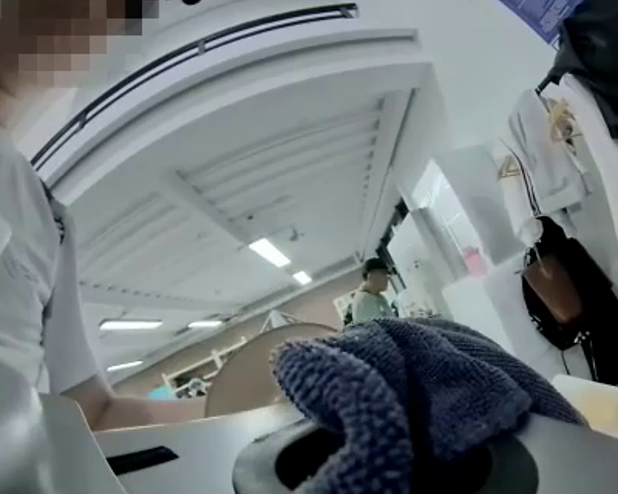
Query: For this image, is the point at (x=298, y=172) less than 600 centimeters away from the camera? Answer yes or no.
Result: yes
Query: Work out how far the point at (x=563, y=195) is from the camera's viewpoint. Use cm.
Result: 42.9 centimeters
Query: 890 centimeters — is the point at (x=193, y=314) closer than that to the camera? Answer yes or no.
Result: yes
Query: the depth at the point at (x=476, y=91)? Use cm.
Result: 92.0 centimeters
